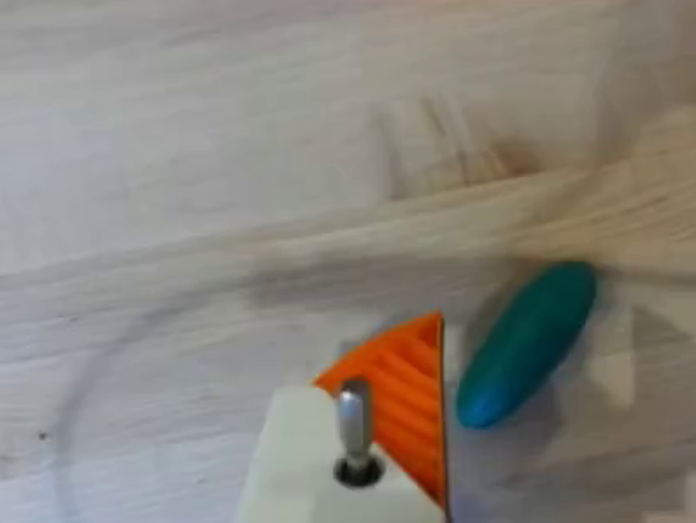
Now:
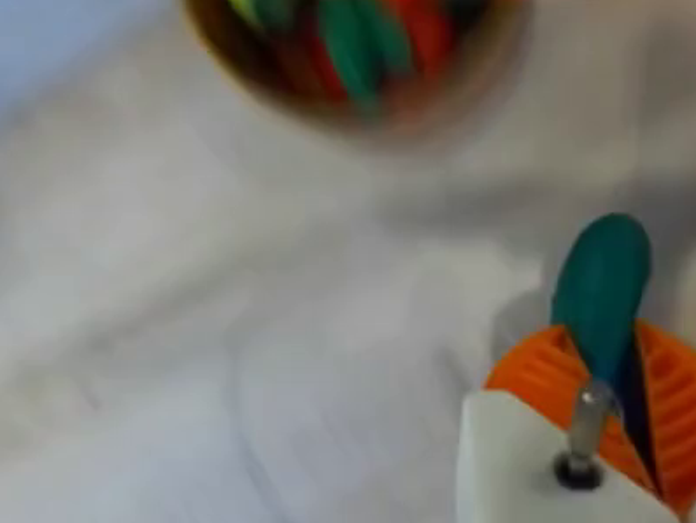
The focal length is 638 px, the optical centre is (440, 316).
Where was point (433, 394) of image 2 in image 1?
[358, 160]
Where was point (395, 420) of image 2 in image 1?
[306, 180]
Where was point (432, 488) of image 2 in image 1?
[330, 268]
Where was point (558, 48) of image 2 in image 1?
out of view
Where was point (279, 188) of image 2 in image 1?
out of view
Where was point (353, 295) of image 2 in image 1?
[291, 25]
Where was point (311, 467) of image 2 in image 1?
[190, 214]
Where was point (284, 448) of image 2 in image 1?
[163, 184]
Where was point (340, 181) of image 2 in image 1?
out of view
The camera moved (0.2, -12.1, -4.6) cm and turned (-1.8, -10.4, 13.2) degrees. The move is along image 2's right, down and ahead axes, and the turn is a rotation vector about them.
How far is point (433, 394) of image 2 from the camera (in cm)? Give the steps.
In image 1: (358, 160)
Lens distortion: small
Without the rotation = (358, 160) rotated by (1.8, 10.4, -13.2) degrees = (437, 150)
Shift in y = 150 - 394 = -244 px
Pixels from centre = 150 - 316 = -166 px
Depth = (focal length * move down - pixels from centre * move ahead) / shift = (638 * (-12.1) - (-166) * (-4.6)) / (-244) = (-7719.8 - 763.6) / (-244) = -8483.4 / (-244) = 34.8 cm
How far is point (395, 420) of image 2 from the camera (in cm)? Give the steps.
In image 1: (306, 180)
Lens distortion: small
Without the rotation = (306, 180) rotated by (1.8, 10.4, -13.2) degrees = (393, 183)
Shift in y = 183 - 420 = -237 px
Pixels from centre = 183 - 316 = -133 px
Depth = (focal length * move down - pixels from centre * move ahead) / shift = (638 * (-12.1) - (-133) * (-4.6)) / (-237) = (-7719.8 - 611.8) / (-237) = -8331.6 / (-237) = 35.2 cm
